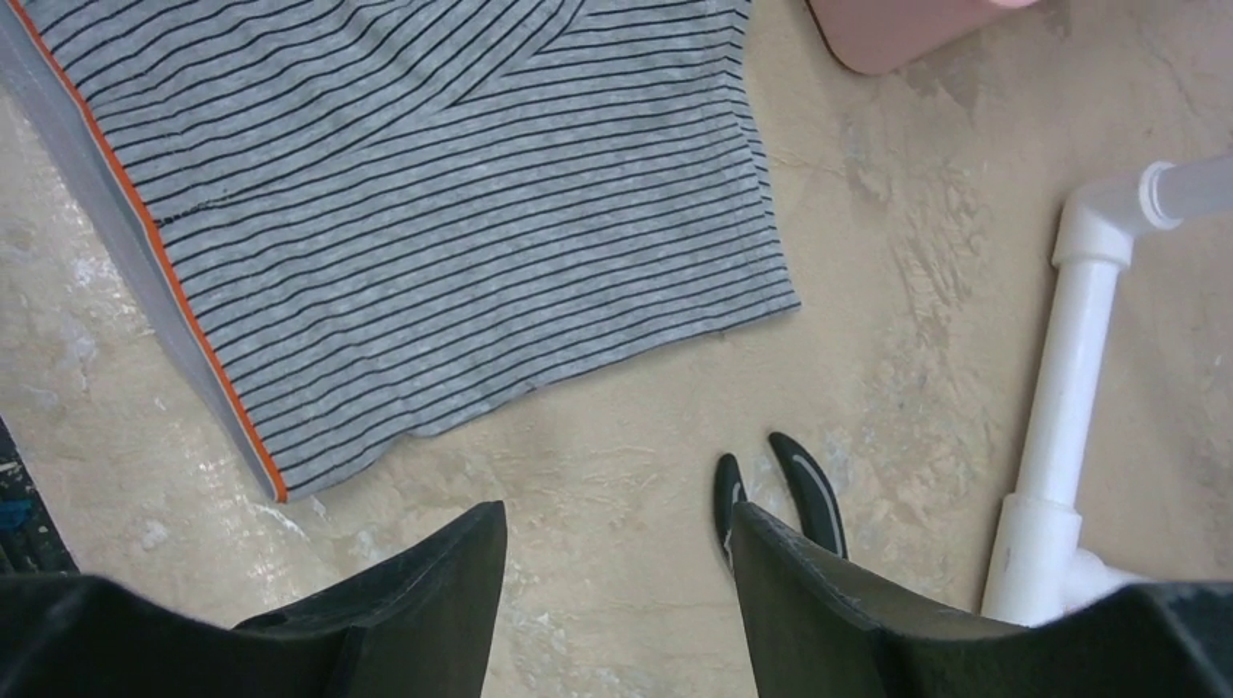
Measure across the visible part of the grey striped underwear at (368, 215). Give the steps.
Real size ≈ 24.9 cm
Edge pixels: (144, 252), (761, 151)
Size in pixels = √((761 − 144)² + (252 − 151)²) = 625 px
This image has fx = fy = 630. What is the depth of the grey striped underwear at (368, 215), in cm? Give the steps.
Depth = focal length × real size / size in pixels = 630 × 24.9 / 625 = 25.1 cm
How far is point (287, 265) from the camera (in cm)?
23.3
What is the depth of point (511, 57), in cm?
25.7
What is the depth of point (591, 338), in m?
0.266
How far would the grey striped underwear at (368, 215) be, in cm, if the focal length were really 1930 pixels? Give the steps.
Depth = focal length × real size / size in pixels = 1930 × 24.9 / 625 = 76.9 cm
